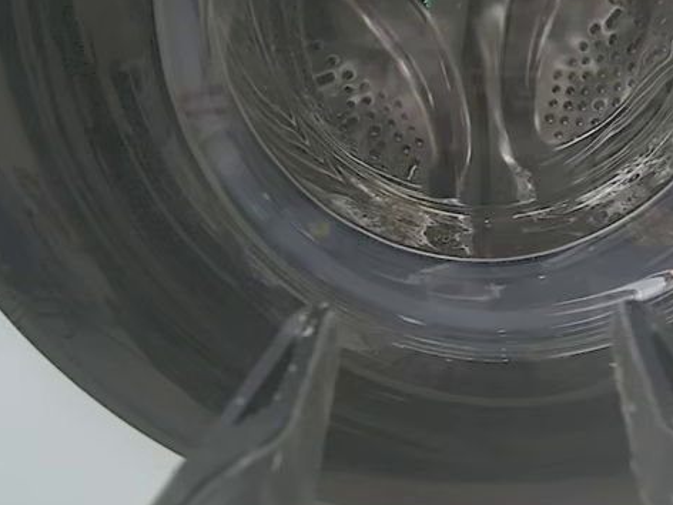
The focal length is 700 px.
Operator: Checking: how far is pixel (502, 323) from my camera right now in cm? Return JSON.
Robot: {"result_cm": 36.9}
Operator: Checking: how far is pixel (482, 504) from my camera right now in cm? Return JSON.
Robot: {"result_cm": 37.1}
Operator: Could you estimate how far pixel (91, 294) is from the camera in cm? Return JSON.
Robot: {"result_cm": 33.2}
Operator: Estimate the distance from the camera to pixel (243, 24). (in cm) Return JSON.
Robot: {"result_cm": 32.8}
Operator: distance camera pixel (158, 301)
(in cm) Return JSON.
Robot: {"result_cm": 33.8}
Operator: Estimate the distance from the camera to pixel (89, 0). (in cm) Return JSON.
Robot: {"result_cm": 29.1}
Operator: What's the distance from my viewpoint to pixel (167, 438) in cm? Return JSON.
Robot: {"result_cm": 36.0}
Operator: What is the distance between pixel (91, 294) and pixel (167, 438), measured point to point in cm? Return JSON.
Robot: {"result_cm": 8.1}
